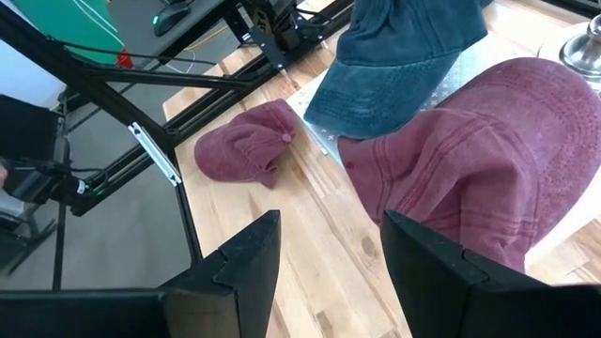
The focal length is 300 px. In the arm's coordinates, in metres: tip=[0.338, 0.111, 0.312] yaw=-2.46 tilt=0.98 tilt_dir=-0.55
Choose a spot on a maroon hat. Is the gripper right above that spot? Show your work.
Maroon hat: pixel (483, 170)
Going straight down, the gripper lands at: (434, 312)
Offset right in the picture ~ 0.068 m
Offset up in the picture ~ 0.073 m
Picture right, in the arm's axes = (cos(yaw), sin(yaw)) = (cos(-2.46), sin(-2.46)) = (-0.777, -0.630)
Picture up, in the arm's axes = (-sin(yaw), cos(yaw)) = (0.630, -0.777)
Move = offset right * picture right + offset up * picture up = 0.068 * (-0.777, -0.630) + 0.073 * (0.630, -0.777) = (-0.007, -0.100) m
New position = tip + move = (0.338, 0.111) + (-0.007, -0.100) = (0.331, 0.011) m
Length of the move = sqrt((-0.007)**2 + (-0.100)**2) = 0.100 m
Lined up (within 0.02 m)? 0.100 >= 0.02, so no
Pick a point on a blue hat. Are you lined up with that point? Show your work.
Blue hat: pixel (404, 41)
Going straight down, the gripper lands at: (434, 312)
Offset right in the picture ~ 0.039 m (measured parallel to the ground, though from here the point appears left of the landing spot)
Offset up in the picture ~ 0.230 m
Picture right, in the arm's axes = (cos(yaw), sin(yaw)) = (cos(-2.46), sin(-2.46)) = (-0.777, -0.630)
Picture up, in the arm's axes = (-sin(yaw), cos(yaw)) = (0.630, -0.777)
Move = offset right * picture right + offset up * picture up = 0.039 * (-0.777, -0.630) + 0.230 * (0.630, -0.777) = (0.115, -0.203) m
New position = tip + move = (0.338, 0.111) + (0.115, -0.203) = (0.453, -0.092) m
Length of the move = sqrt(0.115**2 + (-0.203)**2) = 0.233 m
Lined up (within 0.02 m)? 0.233 >= 0.02, so no
